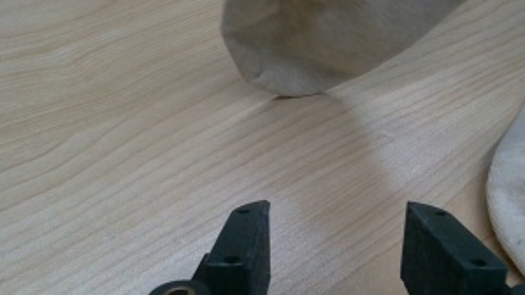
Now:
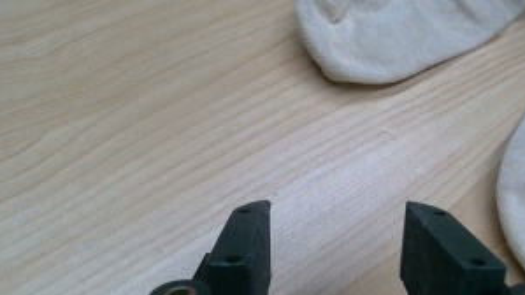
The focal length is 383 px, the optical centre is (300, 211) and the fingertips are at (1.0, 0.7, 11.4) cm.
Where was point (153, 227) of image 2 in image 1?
[172, 220]
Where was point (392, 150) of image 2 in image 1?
[391, 151]
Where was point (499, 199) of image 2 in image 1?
[489, 196]
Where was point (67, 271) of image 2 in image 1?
[93, 259]
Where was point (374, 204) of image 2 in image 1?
[374, 201]
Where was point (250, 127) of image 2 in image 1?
[260, 129]
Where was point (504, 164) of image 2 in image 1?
[494, 164]
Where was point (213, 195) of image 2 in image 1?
[226, 192]
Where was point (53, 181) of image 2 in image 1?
[79, 178]
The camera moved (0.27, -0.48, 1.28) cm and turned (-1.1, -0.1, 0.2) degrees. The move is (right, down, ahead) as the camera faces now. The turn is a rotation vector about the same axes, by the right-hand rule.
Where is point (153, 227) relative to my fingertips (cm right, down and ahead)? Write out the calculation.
Same point in image 1: (172, 220)
Lens distortion: small
With the camera's turn undone = (172, 220) rotated by (1.1, 0.1, -0.2) degrees = (173, 213)
Shift in x = 173 - 153 = 20 px
Pixels from centre = 173 - 300 = -127 px
Depth = (focal length * move right - pixels from centre * move ahead) / shift = (383 * 0.27 - (-127) * 1.28) / 20 = (103.41 - (-162.56)) / 20 = 265.97 / 20 = 13.3 cm
Right of the camera = (x - centre x) * depth / focal length = (153 - 300) * 13.3 / 383 = -5.1 cm
Down from the camera = (y - centre y) * depth / focal length = (227 - 211) * 13.3 / 383 = 0.6 cm
Offset = (right, down, depth) - fingertips = (-5.1, 0.6, 13.3) - (1.0, 0.7, 11.4) = (-6.1, -0.1, 1.9) cm
Between the fingers? no
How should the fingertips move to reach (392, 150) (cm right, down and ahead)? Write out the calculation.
Same point in image 1: (391, 151)
Lens distortion: small
With the camera's turn undone = (391, 151) rotated by (1.1, 0.1, -0.2) degrees = (392, 143)
Shift in y = 143 - 150 = -7 px, too small to triangulate
Depth by eye ~ 16.2 cm
Right of the camera = (x - centre x) * depth / focal length = (392 - 300) * 16.2 / 383 = 3.9 cm
Down from the camera = (y - centre y) * depth / focal length = (150 - 211) * 16.2 / 383 = -2.6 cm
Offset = (right, down, depth) - fingertips = (3.9, -2.6, 16.2) - (1.0, 0.7, 11.4) = (2.9, -3.3, 4.8) cm
Between the fingers? no
